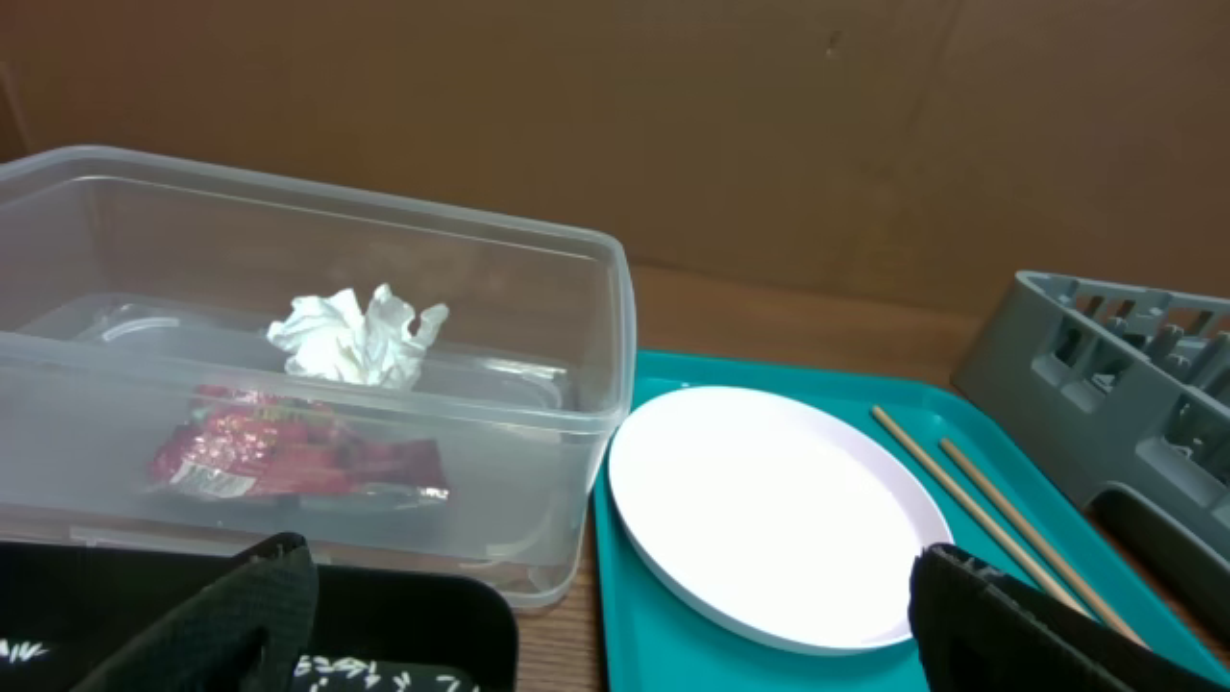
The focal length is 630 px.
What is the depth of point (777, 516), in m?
0.341
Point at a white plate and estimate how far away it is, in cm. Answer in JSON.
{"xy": [783, 519], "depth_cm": 33.9}
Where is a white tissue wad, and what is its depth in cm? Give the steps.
Location: (352, 346)
Edge pixels: (272, 323), (433, 341)
Size in pixels = √((433 - 272)² + (341 - 323)²) = 162 px
Physical size ≈ 8.9 cm
Depth = focal length · physical size / size in pixels = 630 · 8.9 / 162 = 34.6 cm
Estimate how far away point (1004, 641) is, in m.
0.074
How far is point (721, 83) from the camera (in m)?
0.541
